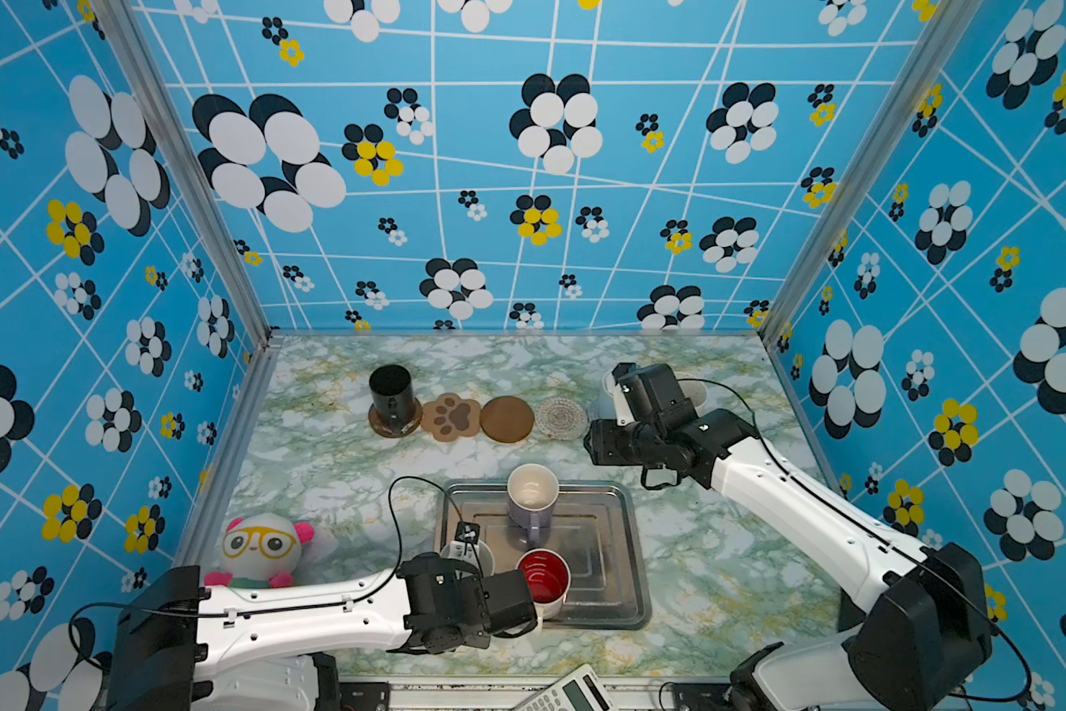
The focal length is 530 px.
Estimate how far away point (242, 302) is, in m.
1.181
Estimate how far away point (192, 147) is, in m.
0.926
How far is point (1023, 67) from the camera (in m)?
0.680
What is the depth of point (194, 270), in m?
0.997
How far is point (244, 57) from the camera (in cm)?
82.6
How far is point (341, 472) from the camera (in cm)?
100.7
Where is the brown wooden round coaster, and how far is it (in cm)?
(506, 418), 107.9 cm
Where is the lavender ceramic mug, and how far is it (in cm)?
(534, 488), 92.7 cm
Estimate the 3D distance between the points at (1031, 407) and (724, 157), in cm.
57.6
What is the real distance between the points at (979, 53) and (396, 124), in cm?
85.2
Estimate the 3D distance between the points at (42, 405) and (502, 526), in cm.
69.9
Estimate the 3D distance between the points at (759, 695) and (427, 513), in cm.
54.6
